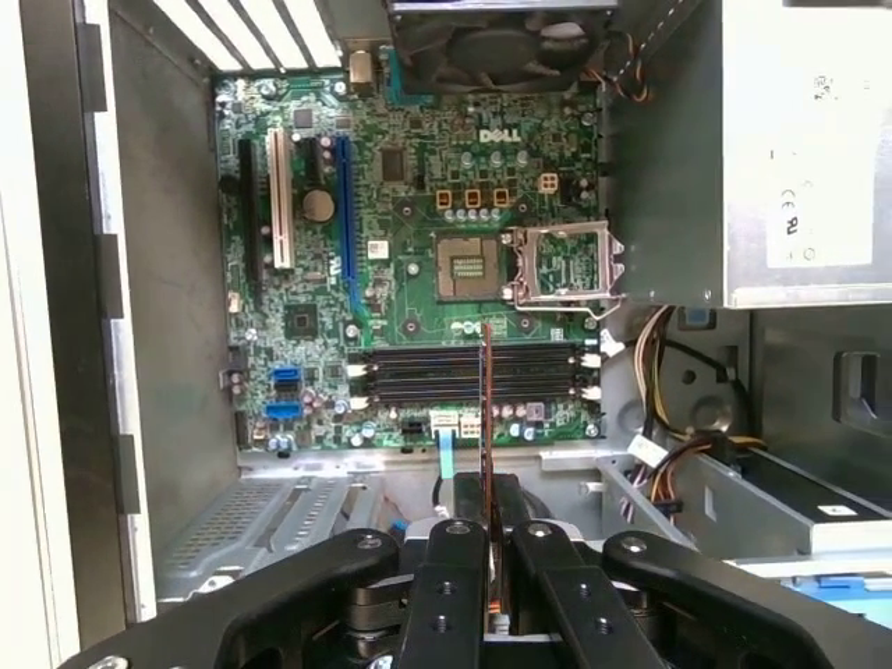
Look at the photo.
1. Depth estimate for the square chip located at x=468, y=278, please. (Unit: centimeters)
About 35.9 centimeters
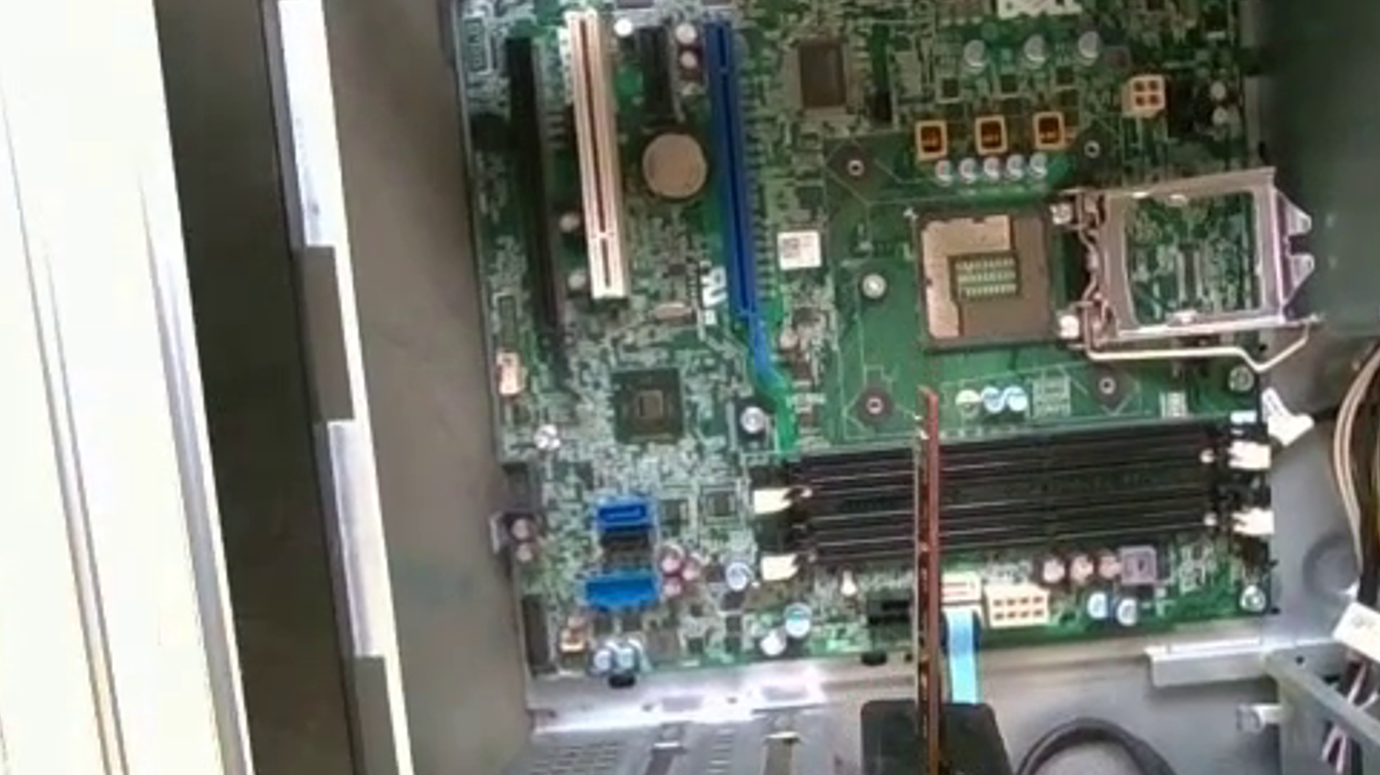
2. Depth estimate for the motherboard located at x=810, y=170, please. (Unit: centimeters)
About 35.6 centimeters
